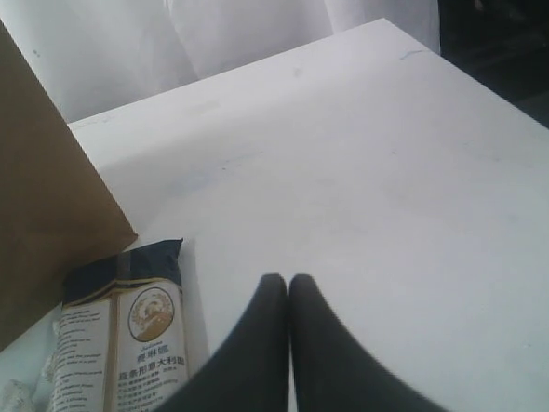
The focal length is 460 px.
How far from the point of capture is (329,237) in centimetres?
35.7

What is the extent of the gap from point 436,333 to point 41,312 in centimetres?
30.4

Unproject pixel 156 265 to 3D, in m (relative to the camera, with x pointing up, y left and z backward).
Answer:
(-0.045, 0.089, -0.352)

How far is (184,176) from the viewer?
48.6 centimetres

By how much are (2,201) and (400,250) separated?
286mm

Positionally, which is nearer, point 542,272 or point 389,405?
point 389,405

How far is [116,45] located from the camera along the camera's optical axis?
28.25 inches

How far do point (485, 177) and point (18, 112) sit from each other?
34.7 cm

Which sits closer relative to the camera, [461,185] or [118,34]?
[461,185]

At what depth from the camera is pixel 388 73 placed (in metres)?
0.54

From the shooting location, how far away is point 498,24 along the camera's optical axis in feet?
5.00

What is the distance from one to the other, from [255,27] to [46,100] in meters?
0.45

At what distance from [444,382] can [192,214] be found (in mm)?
258

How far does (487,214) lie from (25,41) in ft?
2.32

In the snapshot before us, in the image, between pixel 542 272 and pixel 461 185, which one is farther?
pixel 461 185

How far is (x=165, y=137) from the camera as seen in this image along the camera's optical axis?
0.58 metres

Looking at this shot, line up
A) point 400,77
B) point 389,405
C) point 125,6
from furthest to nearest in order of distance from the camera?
1. point 125,6
2. point 400,77
3. point 389,405

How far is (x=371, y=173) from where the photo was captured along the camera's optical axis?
1.328 feet

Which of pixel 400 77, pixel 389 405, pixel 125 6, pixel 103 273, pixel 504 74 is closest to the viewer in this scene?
pixel 389 405

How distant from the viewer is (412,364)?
0.863ft

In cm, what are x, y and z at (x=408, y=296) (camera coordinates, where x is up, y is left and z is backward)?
(-5.8, -8.6, -29.8)

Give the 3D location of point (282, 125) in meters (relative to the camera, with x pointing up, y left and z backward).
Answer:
(0.092, -0.009, -0.518)

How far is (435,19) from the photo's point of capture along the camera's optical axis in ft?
2.37
